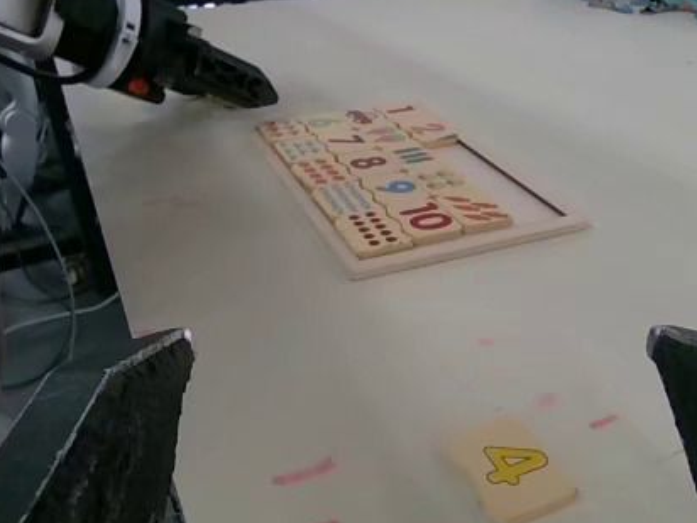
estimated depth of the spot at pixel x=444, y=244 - 311 millimetres.
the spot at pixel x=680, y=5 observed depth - 755 millimetres.
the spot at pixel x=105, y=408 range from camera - 70 millimetres.
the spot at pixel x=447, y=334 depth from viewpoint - 258 millimetres.
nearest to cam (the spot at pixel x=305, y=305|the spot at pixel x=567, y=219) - The spot at pixel x=305, y=305.
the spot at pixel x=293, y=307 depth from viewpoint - 274 millimetres.
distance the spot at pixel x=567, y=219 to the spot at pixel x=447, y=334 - 115 millimetres.
